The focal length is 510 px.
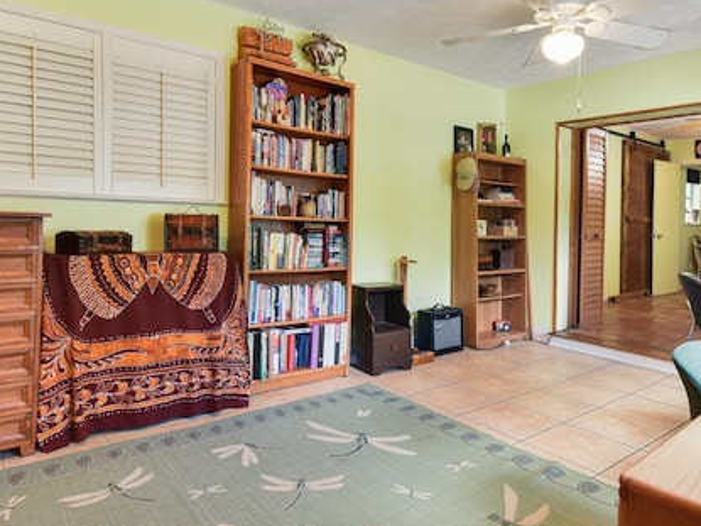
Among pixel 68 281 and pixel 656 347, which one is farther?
pixel 656 347

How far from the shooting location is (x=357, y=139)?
4.09 meters

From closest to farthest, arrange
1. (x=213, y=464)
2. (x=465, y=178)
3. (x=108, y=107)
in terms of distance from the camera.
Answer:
1. (x=213, y=464)
2. (x=108, y=107)
3. (x=465, y=178)

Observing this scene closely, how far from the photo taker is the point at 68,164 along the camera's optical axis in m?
2.90

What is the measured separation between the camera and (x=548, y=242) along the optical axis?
16.1 ft

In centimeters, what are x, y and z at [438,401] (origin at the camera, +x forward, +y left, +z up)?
(328, -56, -87)

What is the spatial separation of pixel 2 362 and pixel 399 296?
2654 millimetres

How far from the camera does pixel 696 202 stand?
845 centimetres

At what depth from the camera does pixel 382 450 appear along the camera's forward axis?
2.59 m

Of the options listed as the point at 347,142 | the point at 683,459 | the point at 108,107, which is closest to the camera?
the point at 683,459

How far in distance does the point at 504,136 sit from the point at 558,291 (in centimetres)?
166

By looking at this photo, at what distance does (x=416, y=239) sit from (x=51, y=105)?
2874mm

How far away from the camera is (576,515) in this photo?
201 centimetres

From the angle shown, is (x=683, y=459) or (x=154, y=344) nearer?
(x=683, y=459)

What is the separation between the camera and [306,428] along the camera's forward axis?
2852mm

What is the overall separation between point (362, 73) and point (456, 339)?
2395 millimetres

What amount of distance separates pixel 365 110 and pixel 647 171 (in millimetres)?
5422

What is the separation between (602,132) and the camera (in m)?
5.31

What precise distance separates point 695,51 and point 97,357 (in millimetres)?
4618

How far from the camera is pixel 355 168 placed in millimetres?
4100

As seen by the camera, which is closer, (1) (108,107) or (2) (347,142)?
(1) (108,107)

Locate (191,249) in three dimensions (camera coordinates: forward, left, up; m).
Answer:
(3.16, 0.96, 0.09)

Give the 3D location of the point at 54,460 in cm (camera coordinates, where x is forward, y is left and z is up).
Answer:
(249, 136, -90)
